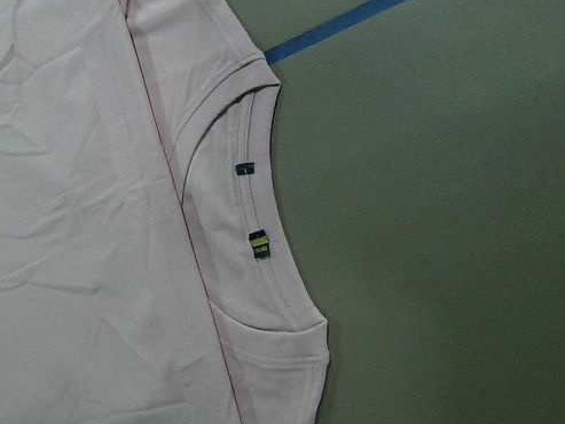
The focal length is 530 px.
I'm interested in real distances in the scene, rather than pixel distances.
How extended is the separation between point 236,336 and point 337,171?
12.5 centimetres

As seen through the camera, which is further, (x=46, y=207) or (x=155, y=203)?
(x=46, y=207)

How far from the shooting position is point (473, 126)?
11.74 inches

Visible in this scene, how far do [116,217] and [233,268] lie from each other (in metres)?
0.100

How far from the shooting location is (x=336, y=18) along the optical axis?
0.330m

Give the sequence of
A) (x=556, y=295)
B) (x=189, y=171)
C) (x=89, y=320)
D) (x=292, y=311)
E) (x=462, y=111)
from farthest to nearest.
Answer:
(x=89, y=320) > (x=189, y=171) > (x=292, y=311) > (x=462, y=111) > (x=556, y=295)

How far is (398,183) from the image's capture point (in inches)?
12.29

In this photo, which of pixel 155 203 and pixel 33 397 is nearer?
pixel 155 203

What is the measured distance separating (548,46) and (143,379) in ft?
1.067

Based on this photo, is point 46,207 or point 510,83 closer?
point 510,83

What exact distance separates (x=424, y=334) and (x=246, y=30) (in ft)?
0.731

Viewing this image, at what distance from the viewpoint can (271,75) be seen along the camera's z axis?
0.342 metres

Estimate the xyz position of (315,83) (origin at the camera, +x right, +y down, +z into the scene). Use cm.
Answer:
(2.1, -8.1, 33.3)

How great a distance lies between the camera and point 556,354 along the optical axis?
28.0 cm

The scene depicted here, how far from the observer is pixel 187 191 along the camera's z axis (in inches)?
14.28

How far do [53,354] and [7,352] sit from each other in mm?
48

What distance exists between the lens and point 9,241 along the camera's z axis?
421mm

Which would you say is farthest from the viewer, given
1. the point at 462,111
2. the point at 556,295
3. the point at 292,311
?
the point at 292,311

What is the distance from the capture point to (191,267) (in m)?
0.355

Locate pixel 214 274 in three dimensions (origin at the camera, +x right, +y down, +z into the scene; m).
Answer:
(-0.045, 0.042, 0.354)

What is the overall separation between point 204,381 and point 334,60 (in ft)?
0.730

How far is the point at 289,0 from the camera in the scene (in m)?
0.342

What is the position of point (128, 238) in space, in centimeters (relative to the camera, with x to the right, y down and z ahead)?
(-11.0, 1.9, 37.7)
